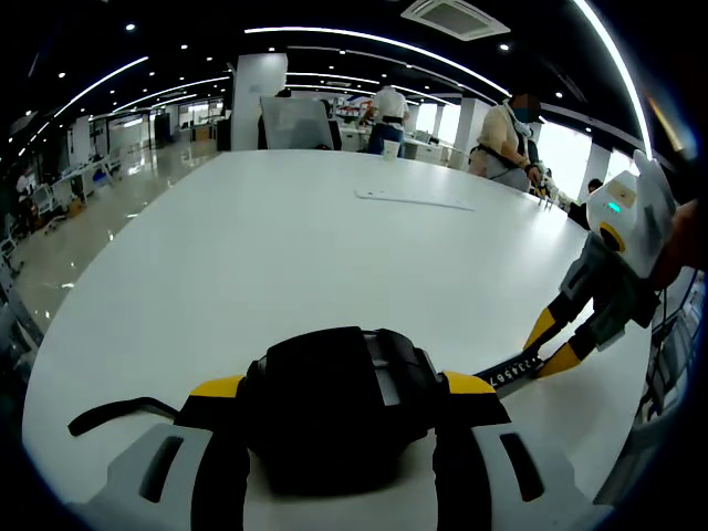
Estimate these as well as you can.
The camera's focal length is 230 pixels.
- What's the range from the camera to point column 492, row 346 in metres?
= 0.191
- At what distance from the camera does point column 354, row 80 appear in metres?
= 4.598
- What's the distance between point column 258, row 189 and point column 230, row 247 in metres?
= 0.228
